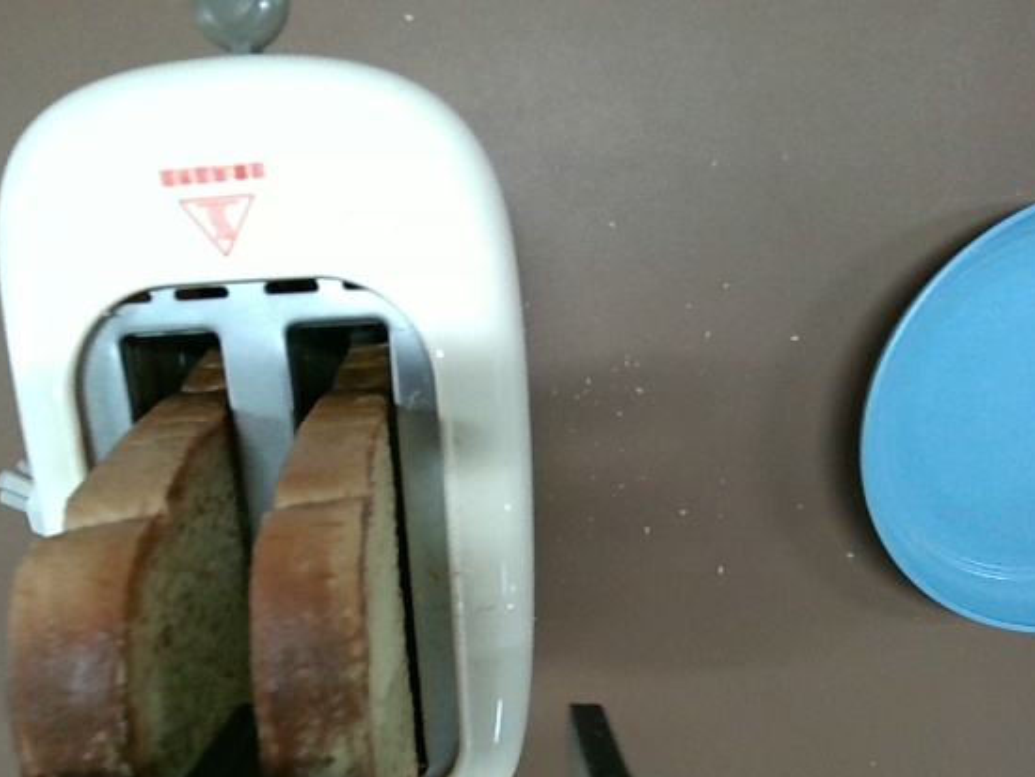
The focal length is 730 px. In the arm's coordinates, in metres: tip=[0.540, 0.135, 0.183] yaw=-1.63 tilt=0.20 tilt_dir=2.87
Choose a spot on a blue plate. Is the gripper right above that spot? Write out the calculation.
Blue plate: pixel (962, 409)
Where the gripper would land: (419, 734)
Error right in the image ≈ 0.229 m
Error up in the image ≈ 0.032 m
Image right, in the arm's axes = (cos(yaw), sin(yaw)) = (cos(-1.63), sin(-1.63)) = (-0.059, -0.998)
Image up, in the arm's axes = (-sin(yaw), cos(yaw)) = (0.998, -0.059)
Move = error right × image right + error up × image up = 0.229 × (-0.059, -0.998) + 0.032 × (0.998, -0.059) = (0.018, -0.230) m
Goal = tip + move = (0.540, 0.135) + (0.018, -0.230) = (0.558, -0.095) m
Length of the move = √(0.018² + (-0.230)²) = 0.231 m
Lined up (within 0.02 m)? 0.231 ≥ 0.02, so no
